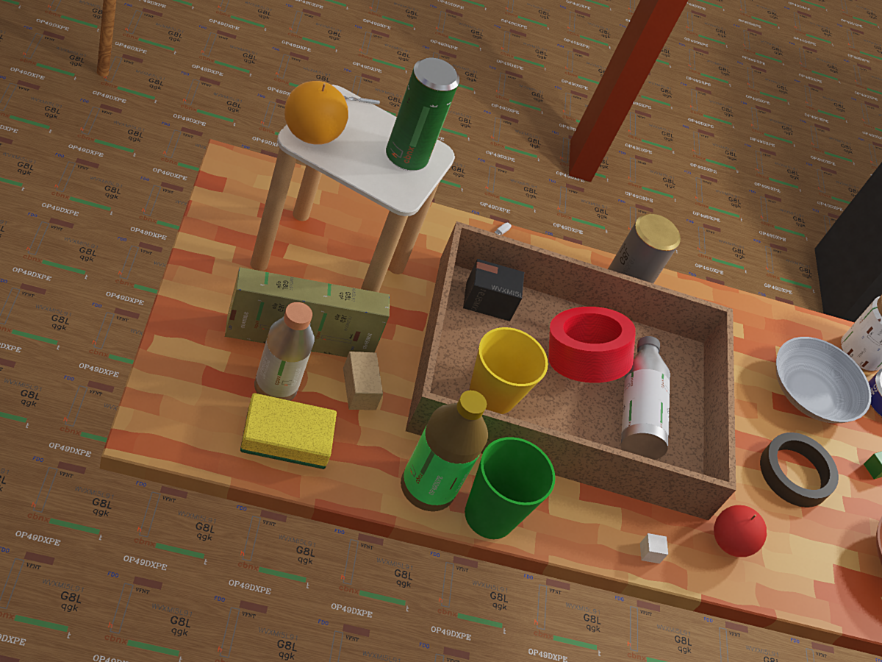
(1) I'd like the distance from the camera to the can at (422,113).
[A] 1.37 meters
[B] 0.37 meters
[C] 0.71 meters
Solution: A
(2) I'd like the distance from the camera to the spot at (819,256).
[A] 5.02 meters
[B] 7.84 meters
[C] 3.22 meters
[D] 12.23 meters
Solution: C
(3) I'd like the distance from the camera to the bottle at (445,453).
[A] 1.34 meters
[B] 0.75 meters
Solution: A
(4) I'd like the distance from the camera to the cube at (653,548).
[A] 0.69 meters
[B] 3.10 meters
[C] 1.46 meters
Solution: C
